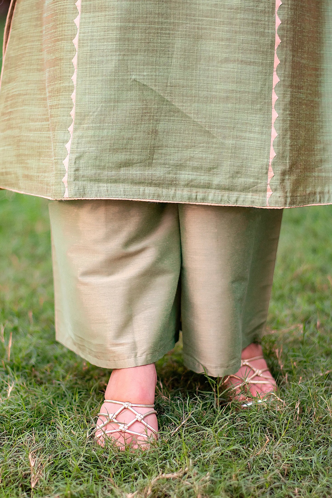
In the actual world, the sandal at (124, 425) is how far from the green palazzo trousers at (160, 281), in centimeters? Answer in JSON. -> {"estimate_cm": 23}
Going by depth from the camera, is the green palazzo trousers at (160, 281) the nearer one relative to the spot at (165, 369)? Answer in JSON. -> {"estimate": true}
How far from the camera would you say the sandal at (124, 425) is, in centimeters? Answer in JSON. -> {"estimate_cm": 106}
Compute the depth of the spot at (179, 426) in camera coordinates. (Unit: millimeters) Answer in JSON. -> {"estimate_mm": 1068}
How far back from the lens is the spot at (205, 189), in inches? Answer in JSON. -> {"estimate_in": 39}
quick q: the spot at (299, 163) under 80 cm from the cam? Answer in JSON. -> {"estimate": false}
